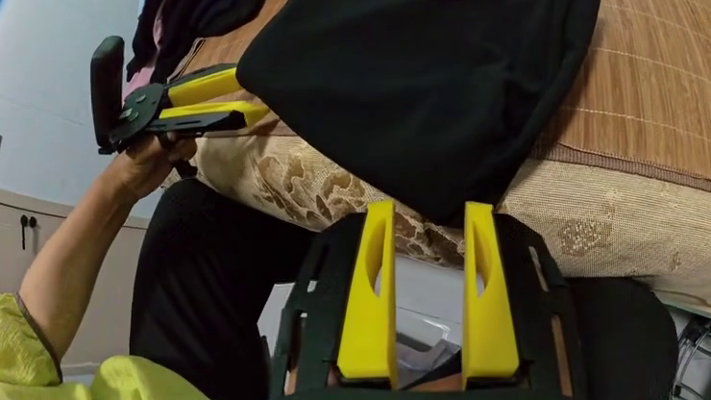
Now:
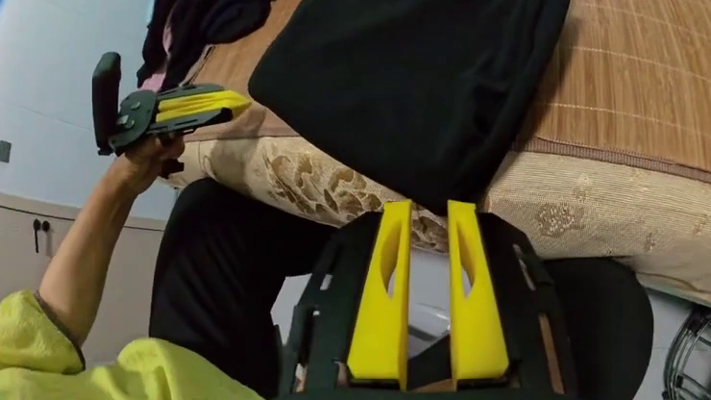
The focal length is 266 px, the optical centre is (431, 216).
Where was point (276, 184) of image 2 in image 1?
[263, 187]
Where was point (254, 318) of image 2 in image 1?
[240, 333]
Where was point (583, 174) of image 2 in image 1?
[613, 188]
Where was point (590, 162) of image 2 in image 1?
[619, 174]
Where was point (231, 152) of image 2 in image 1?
[215, 150]
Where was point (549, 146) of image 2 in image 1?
[575, 155]
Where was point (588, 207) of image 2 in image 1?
[616, 224]
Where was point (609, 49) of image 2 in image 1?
[635, 53]
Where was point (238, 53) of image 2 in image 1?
[229, 45]
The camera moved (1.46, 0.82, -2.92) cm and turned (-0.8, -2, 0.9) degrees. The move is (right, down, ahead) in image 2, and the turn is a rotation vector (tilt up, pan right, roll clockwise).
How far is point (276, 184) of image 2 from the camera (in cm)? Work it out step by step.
In image 1: (263, 187)
Lens distortion: too large to triangulate
Depth by eye ≈ 31.5 cm
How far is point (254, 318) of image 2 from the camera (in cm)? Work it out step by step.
In image 1: (240, 333)
Lens distortion: too large to triangulate
Depth by eye ≈ 35.4 cm
